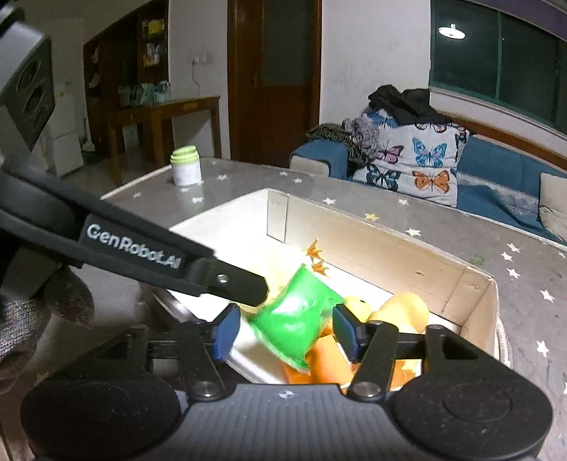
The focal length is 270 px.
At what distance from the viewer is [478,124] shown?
5.111 feet

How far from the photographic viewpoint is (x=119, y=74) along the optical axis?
3.060 meters

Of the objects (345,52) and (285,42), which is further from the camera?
(285,42)

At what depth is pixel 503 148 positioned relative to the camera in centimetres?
128.2

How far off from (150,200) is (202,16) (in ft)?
8.277

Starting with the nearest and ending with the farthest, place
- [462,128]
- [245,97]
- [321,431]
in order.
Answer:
1. [321,431]
2. [462,128]
3. [245,97]

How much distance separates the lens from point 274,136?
2413 millimetres

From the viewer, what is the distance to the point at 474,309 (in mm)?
210

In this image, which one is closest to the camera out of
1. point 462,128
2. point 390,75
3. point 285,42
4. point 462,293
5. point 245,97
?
point 462,293

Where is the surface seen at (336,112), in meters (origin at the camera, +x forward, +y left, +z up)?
(1.890, -0.397, 0.884)

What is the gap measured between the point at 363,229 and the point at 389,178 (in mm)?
1277

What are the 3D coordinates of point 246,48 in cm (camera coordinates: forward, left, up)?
(205.1, 33.6, 164.2)

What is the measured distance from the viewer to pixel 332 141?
56.61 inches

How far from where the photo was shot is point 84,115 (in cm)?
330.0

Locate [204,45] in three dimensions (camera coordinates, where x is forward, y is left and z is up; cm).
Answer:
(209.0, 75.1, 177.4)

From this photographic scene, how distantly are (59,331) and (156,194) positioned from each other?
0.358 meters

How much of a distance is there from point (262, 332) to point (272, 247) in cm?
22.0

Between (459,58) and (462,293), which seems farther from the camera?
(459,58)

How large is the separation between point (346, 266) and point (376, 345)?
23.1 centimetres

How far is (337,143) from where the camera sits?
140.9cm

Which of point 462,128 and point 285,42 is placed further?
point 285,42

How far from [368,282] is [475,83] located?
253.7 centimetres

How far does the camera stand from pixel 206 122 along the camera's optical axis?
8.086 feet
